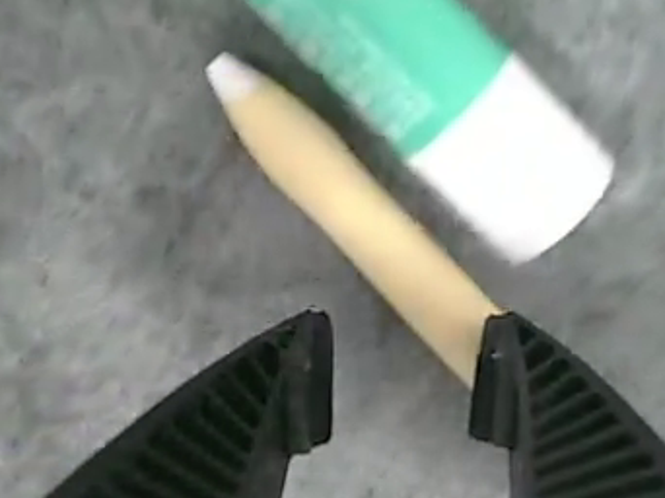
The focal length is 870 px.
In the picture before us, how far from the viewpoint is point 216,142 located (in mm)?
128

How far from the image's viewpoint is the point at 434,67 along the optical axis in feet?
0.357

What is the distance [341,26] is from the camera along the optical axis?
10.9 centimetres

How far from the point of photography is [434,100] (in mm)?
109

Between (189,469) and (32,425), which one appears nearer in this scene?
(189,469)

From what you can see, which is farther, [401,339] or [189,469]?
[401,339]

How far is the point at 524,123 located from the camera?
111 millimetres

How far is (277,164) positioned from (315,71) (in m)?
0.016

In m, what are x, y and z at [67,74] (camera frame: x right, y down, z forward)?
(-0.037, -0.025, 0.127)

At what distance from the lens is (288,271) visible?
0.434ft

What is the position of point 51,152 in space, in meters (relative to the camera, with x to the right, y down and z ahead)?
(-0.040, -0.014, 0.129)

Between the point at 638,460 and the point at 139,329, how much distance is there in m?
0.074

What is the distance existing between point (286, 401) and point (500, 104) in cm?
4.7

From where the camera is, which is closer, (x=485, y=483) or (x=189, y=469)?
(x=189, y=469)

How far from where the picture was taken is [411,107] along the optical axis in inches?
4.34

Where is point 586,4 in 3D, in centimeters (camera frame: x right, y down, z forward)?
(3.7, -3.5, 12.3)

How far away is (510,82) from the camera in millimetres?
111

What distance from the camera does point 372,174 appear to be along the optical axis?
0.429 ft

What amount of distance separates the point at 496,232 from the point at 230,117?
4.1 cm
